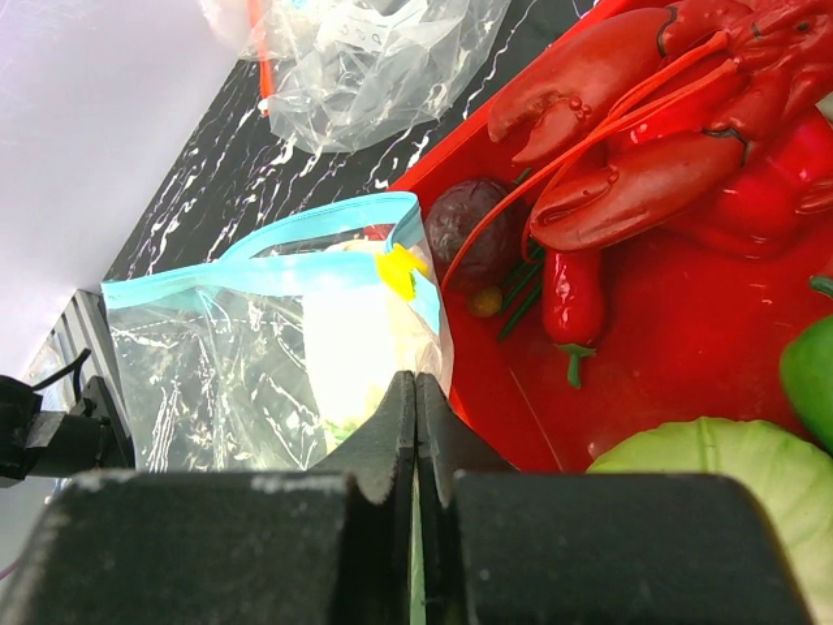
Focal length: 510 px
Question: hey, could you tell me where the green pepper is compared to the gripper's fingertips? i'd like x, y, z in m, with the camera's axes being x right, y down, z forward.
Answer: (0.127, -0.007, 0.013)

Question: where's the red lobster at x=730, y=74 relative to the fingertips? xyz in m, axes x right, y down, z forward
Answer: (0.115, -0.109, 0.036)

